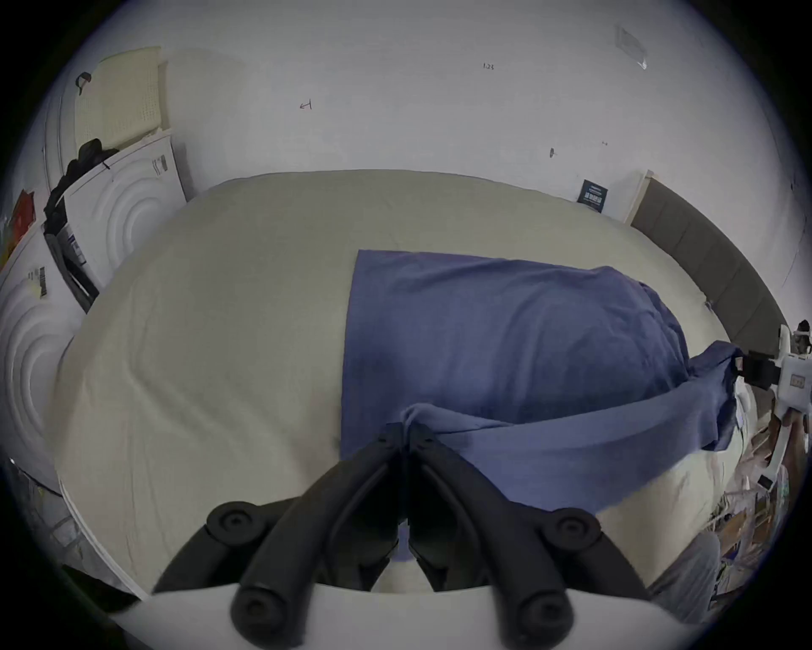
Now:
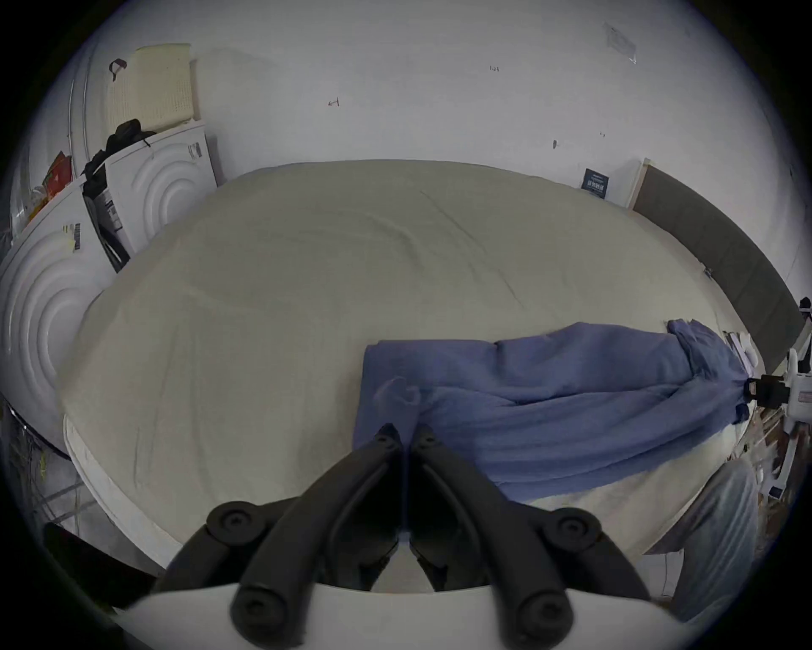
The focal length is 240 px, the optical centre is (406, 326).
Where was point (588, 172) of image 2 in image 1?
[586, 183]
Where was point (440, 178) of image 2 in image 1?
[419, 202]
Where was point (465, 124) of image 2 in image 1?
[453, 129]
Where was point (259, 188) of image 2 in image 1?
[219, 214]
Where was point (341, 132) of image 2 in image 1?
[314, 139]
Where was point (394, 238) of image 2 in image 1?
[342, 324]
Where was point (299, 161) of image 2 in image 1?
[271, 172]
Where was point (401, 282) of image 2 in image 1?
[340, 412]
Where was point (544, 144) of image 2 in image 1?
[540, 153]
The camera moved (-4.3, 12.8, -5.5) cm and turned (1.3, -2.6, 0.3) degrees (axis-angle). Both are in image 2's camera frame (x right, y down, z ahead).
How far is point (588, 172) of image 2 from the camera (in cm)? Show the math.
Match in image 1: (586, 183)
Lens distortion: too large to triangulate
Estimated depth ~ 81.5 cm
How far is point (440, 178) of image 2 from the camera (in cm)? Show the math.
Match in image 1: (419, 202)
Lens distortion: too large to triangulate
Estimated depth ~ 58.1 cm
